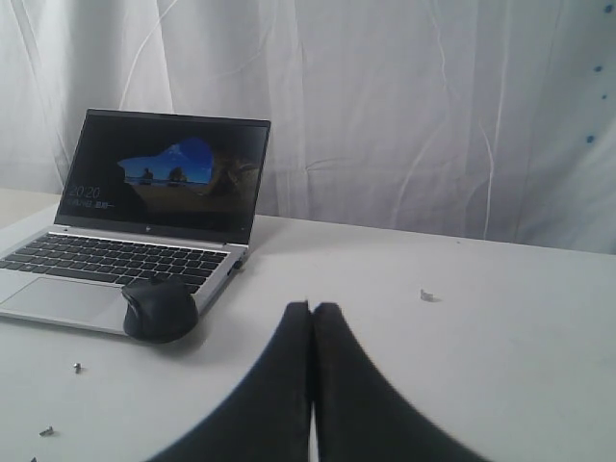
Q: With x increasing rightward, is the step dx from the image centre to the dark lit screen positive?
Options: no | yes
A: no
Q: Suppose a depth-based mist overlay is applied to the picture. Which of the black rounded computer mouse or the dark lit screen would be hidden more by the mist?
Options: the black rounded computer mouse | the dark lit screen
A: the dark lit screen
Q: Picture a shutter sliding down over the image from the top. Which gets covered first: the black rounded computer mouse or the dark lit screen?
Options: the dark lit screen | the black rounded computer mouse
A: the dark lit screen
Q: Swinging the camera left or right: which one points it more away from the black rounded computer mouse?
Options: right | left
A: right
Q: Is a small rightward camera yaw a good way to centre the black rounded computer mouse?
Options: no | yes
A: no
